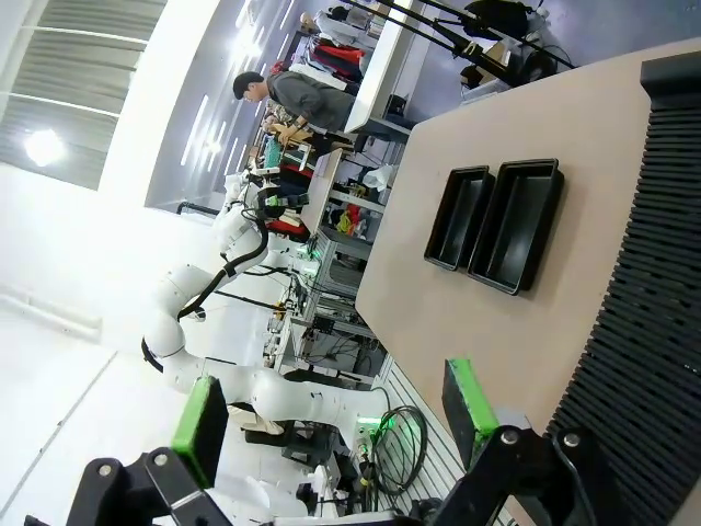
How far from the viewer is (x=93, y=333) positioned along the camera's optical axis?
3.648 m

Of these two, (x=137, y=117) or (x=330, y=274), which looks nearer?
(x=330, y=274)

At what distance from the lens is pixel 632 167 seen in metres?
0.357

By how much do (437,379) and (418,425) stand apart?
330mm

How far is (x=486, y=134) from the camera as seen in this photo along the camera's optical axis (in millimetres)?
706

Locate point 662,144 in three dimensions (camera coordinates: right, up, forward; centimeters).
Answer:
(31.5, 13.0, 29.8)

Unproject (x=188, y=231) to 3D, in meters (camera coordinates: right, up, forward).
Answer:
(-1.650, 0.415, 3.803)

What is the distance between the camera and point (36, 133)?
3.013m

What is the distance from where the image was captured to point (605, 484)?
0.073 metres

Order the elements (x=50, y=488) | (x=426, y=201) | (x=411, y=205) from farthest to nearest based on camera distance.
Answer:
1. (x=50, y=488)
2. (x=411, y=205)
3. (x=426, y=201)

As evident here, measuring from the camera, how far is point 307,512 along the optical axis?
1.067m

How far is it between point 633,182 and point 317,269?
7.850 ft

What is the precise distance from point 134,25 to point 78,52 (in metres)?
0.660

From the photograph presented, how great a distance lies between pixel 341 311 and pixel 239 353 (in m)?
0.851

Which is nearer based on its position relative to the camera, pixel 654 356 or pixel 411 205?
pixel 654 356

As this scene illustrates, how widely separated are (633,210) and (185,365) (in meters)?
1.012

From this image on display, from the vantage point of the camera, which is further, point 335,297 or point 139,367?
point 139,367

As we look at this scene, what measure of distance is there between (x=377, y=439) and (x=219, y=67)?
4.755m

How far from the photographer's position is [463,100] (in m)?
2.491

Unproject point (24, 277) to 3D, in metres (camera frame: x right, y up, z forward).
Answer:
(-3.550, -0.056, 3.277)

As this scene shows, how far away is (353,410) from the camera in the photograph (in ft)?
3.476

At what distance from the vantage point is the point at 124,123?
131.73 inches

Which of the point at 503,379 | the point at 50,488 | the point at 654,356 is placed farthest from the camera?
the point at 50,488
